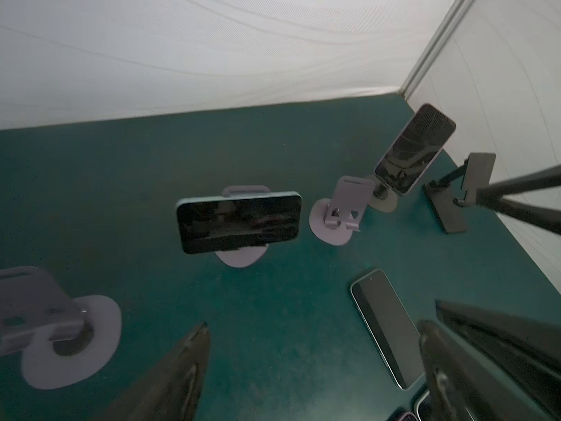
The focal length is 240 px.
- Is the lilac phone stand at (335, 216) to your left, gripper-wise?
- no
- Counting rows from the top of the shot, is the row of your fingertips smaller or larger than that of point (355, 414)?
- Smaller.
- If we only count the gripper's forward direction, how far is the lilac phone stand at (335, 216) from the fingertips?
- About 26.0 cm.
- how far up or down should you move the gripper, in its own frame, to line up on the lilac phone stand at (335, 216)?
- 9.9 cm down.
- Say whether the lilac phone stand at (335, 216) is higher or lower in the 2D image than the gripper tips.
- Higher.
